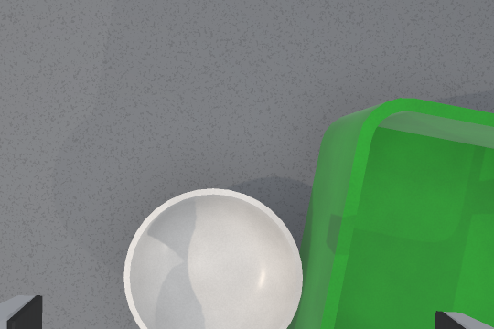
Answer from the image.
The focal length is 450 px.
Compared with the jaws, is pixel [441, 24] on the left or the right?
right
Compared with the jaws, is pixel [23, 127] on the left or the right?
left
Compared with the jaws, is pixel [97, 68] on the left or the right?
left
